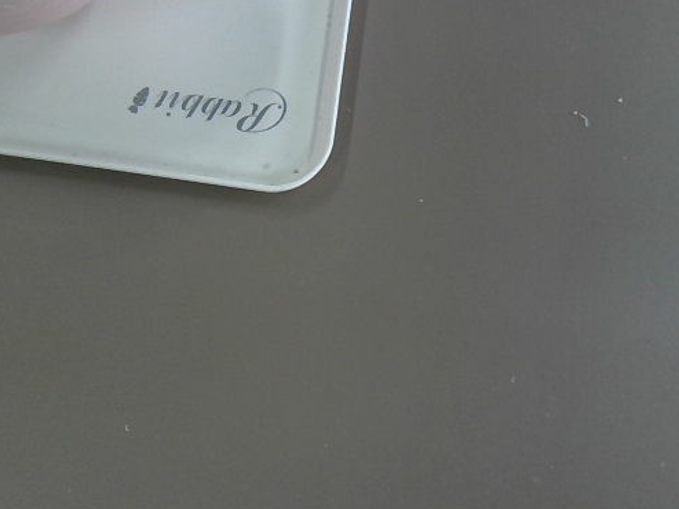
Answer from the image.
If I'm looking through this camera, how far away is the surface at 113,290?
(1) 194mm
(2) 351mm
(2)
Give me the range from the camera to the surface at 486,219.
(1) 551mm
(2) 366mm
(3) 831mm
(2)
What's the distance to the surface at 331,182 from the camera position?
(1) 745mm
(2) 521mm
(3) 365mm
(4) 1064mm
(3)
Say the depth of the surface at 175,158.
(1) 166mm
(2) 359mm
(2)
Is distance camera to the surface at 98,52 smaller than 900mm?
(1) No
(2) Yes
(2)
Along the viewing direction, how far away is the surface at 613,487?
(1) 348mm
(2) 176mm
(1)
